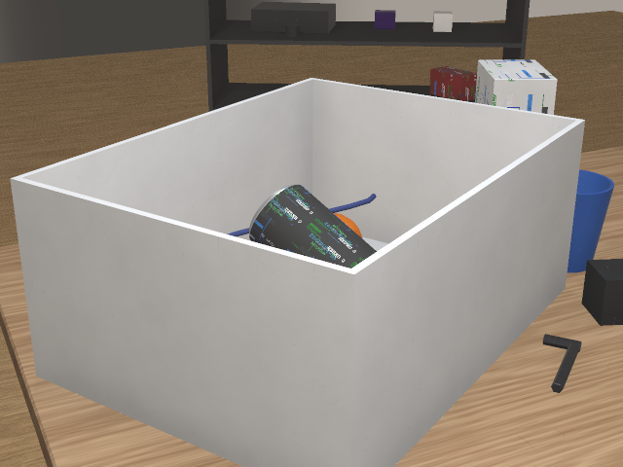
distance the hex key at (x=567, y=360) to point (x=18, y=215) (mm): 452
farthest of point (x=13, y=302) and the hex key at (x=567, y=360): point (x=13, y=302)
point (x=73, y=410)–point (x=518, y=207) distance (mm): 382
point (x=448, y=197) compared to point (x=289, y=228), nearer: point (x=289, y=228)
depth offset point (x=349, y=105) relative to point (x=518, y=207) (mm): 230
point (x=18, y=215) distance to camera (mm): 692
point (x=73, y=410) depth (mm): 702
